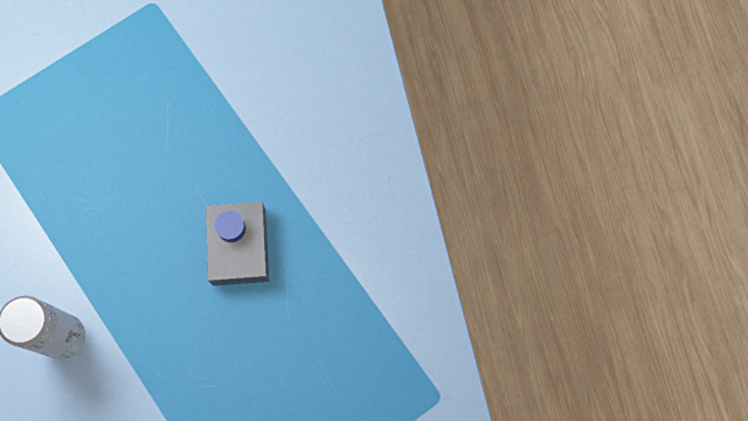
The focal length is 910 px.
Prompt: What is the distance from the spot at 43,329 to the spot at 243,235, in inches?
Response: Roughly 9.6 inches.

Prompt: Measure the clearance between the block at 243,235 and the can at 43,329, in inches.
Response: Roughly 6.1 inches.

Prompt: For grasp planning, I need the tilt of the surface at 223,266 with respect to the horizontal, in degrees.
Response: Roughly 0 degrees.

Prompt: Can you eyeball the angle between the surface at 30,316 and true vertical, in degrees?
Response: Roughly 90 degrees.

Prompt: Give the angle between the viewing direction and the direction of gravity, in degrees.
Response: Roughly 15 degrees.

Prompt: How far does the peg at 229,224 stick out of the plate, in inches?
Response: Roughly 0.7 inches.

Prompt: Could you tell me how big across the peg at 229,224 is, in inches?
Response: Roughly 1.3 inches.

